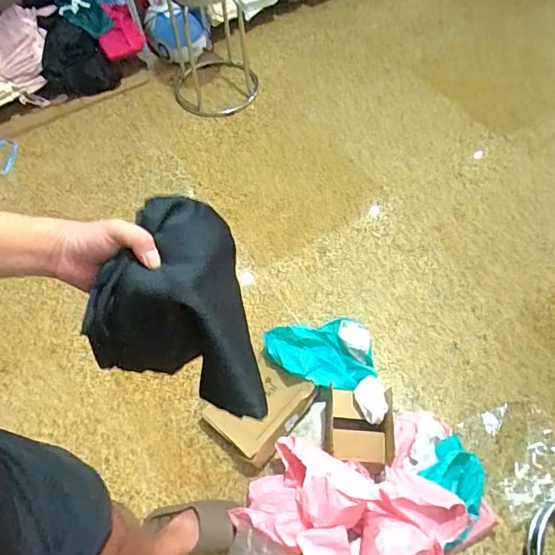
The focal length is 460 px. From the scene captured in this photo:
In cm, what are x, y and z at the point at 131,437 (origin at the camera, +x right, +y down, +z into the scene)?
(-41.6, 45.6, 132.1)

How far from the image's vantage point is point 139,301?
47.8 centimetres

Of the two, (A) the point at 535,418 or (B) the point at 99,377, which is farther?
(B) the point at 99,377

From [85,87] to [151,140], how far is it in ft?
1.22

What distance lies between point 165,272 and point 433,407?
112.9 centimetres

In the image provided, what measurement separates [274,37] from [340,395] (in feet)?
5.82

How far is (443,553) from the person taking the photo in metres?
1.12

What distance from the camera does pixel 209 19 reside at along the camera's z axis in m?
2.05

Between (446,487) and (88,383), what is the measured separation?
1069 millimetres

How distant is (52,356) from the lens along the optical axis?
59.09 inches

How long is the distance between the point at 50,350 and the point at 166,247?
1221 mm

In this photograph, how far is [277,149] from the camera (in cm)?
196.4

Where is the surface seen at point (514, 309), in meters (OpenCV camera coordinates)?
(0.763, 0.105, 1.496)

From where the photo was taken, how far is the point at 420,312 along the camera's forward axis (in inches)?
59.86

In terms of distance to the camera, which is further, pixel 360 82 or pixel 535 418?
pixel 360 82

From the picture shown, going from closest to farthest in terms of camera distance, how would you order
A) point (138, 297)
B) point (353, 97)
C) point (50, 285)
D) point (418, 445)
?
point (138, 297)
point (418, 445)
point (50, 285)
point (353, 97)

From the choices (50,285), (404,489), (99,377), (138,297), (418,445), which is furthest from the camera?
(50,285)

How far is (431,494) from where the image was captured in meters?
1.13

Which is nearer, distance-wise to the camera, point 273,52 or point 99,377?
point 99,377

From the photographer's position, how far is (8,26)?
71.11 inches

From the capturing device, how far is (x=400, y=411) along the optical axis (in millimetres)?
1349

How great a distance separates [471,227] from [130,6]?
1.73 meters

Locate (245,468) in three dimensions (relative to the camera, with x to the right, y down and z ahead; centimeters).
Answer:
(-9.1, 53.3, 129.6)
